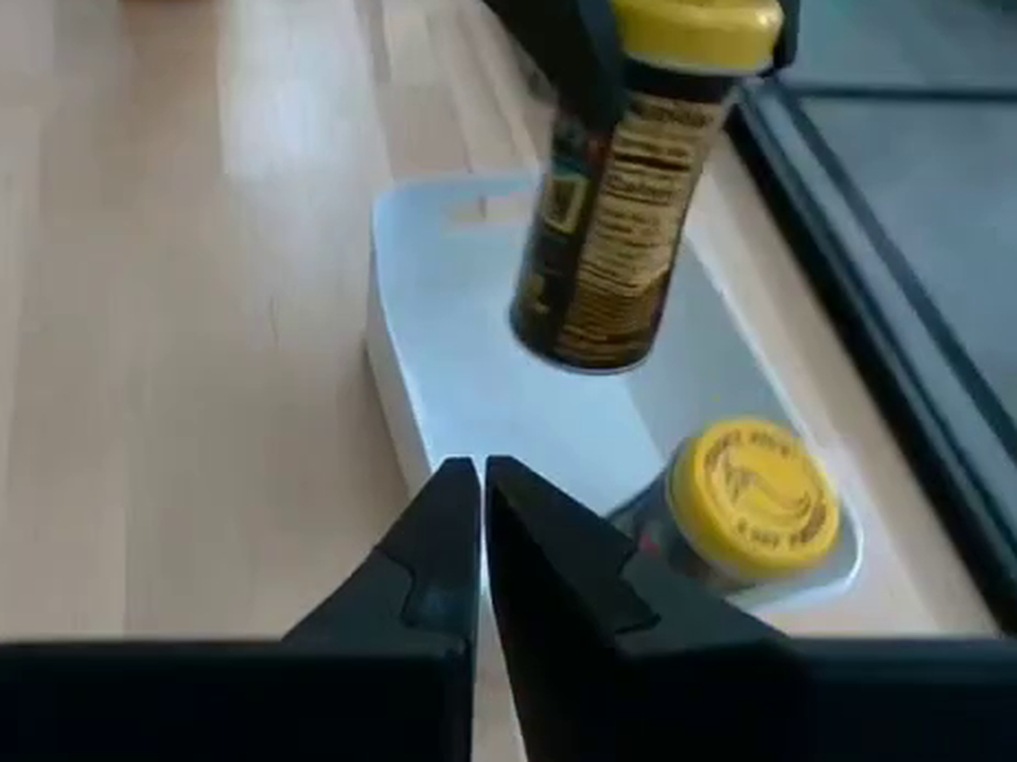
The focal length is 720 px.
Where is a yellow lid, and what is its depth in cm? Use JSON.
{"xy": [752, 497], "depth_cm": 20.9}
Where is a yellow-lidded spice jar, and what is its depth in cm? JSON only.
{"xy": [699, 27], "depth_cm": 15.5}
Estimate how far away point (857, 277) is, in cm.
40.8
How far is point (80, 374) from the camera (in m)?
0.314
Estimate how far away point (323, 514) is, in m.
0.300
